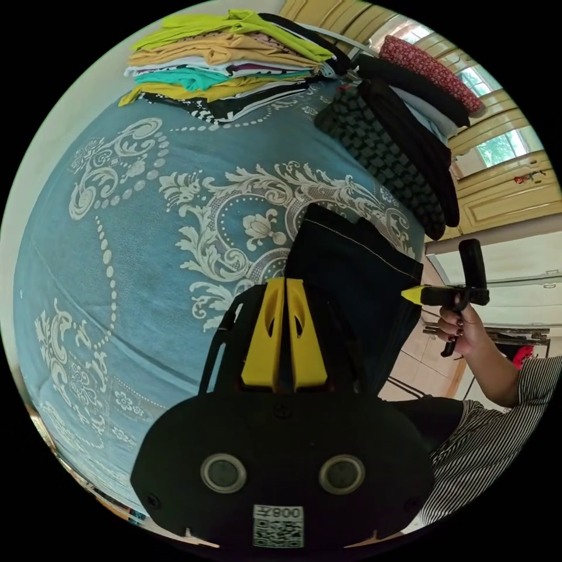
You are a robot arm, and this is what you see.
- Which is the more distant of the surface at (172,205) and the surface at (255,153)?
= surface at (255,153)
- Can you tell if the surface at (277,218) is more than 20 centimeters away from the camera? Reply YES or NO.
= YES
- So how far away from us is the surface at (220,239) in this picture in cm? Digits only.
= 24.2
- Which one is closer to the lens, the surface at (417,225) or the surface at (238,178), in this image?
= surface at (238,178)
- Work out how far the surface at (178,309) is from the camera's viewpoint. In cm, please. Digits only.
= 22.2
